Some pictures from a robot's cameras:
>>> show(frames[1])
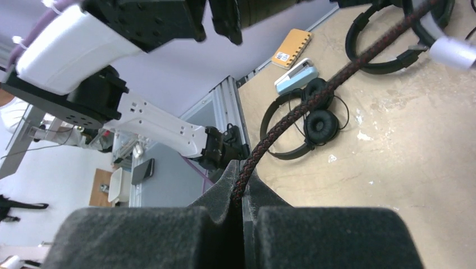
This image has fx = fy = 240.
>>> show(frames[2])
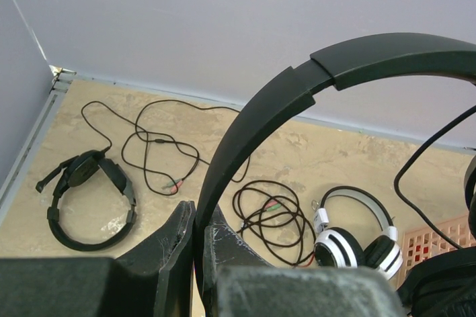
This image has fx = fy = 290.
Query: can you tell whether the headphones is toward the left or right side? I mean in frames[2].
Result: left
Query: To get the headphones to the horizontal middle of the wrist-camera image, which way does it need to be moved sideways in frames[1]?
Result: left
